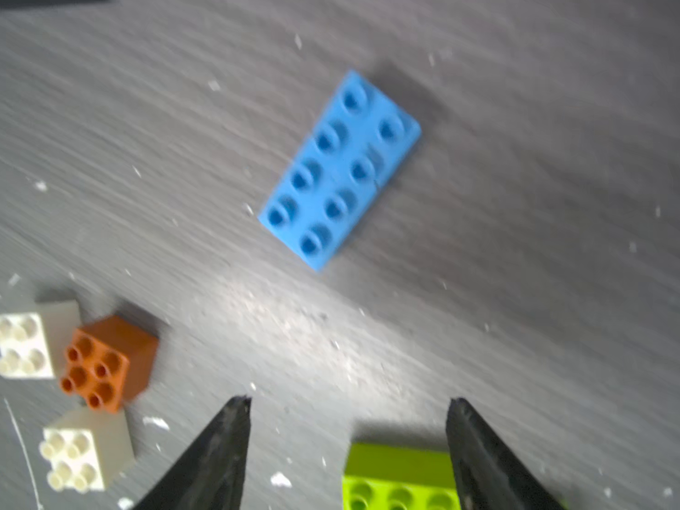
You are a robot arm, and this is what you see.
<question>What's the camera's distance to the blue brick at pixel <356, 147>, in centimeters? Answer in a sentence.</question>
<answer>The camera sees the blue brick at pixel <356, 147> at a depth of 11.1 cm.</answer>
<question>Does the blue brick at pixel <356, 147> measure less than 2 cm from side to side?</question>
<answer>no</answer>
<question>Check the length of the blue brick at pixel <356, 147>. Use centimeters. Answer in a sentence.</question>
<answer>The true length of the blue brick at pixel <356, 147>, not its pixel size, is 6.2 cm.</answer>
